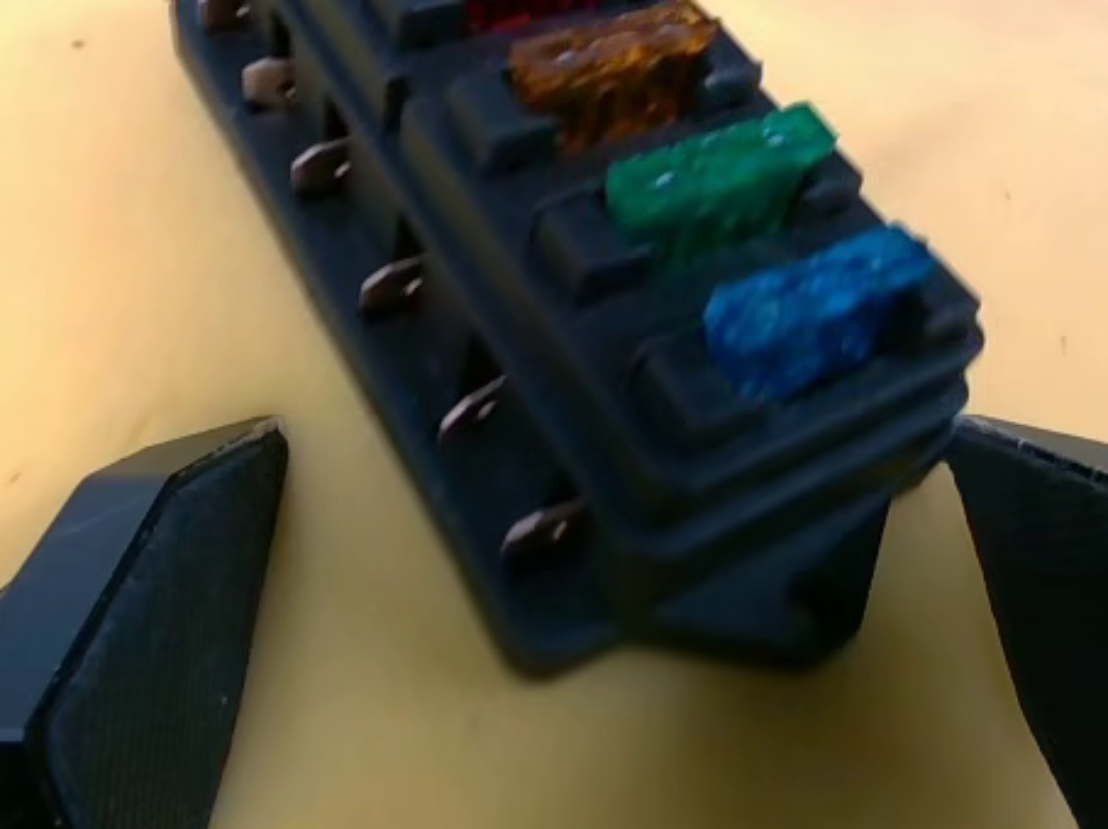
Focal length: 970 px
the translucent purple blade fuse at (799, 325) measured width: 1.0 centimetres.
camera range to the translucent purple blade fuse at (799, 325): 7.6 centimetres.
